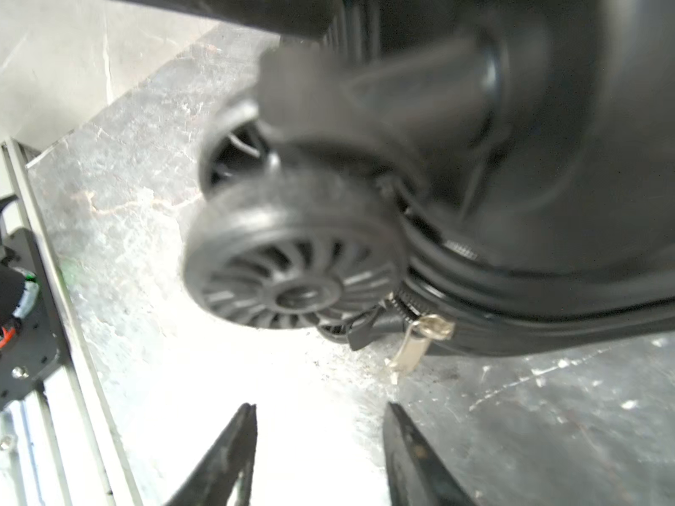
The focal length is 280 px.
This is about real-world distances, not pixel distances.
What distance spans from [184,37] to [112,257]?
38.4cm

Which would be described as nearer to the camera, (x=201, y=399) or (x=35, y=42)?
(x=201, y=399)

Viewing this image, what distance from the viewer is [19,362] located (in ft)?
0.827

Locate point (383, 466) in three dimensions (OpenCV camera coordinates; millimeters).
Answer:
(30, 132, 190)

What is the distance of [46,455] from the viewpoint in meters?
0.225

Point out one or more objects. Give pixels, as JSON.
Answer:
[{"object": "zippers", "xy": [438, 327]}]

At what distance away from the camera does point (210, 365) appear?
0.772 ft

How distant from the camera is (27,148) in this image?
0.424m

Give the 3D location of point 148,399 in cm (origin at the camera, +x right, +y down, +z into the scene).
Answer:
(-15.8, 11.4, 23.1)

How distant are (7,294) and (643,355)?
1.718 ft

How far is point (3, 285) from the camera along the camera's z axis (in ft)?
0.843

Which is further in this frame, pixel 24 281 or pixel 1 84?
pixel 1 84

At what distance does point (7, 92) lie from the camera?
39.9 centimetres

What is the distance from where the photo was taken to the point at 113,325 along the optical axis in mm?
265

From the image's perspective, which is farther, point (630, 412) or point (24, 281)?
point (24, 281)

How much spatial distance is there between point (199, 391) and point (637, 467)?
294mm

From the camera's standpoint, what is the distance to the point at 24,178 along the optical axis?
1.242ft

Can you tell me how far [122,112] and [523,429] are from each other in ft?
1.889
